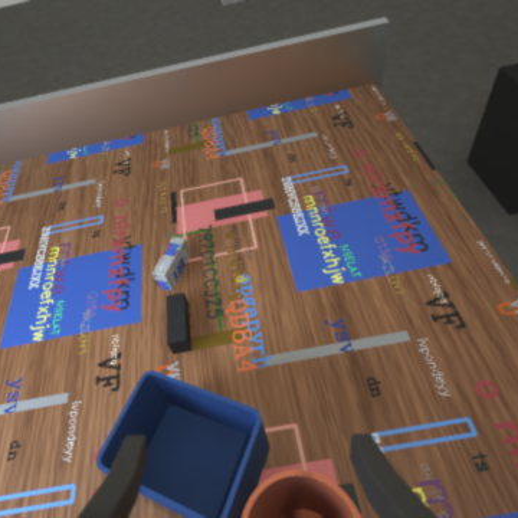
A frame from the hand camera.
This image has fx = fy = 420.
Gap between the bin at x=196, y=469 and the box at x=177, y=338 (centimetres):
6
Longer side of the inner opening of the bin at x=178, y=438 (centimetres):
11
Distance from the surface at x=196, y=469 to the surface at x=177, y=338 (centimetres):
13
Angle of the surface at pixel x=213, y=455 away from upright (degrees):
90
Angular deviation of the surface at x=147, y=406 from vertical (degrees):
0
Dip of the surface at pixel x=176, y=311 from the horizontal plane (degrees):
1
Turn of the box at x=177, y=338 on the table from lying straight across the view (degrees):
81
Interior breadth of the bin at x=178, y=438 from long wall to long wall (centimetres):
8
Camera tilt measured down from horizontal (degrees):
51
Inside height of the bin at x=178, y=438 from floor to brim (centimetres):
8
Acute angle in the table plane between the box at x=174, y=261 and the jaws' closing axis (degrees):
69
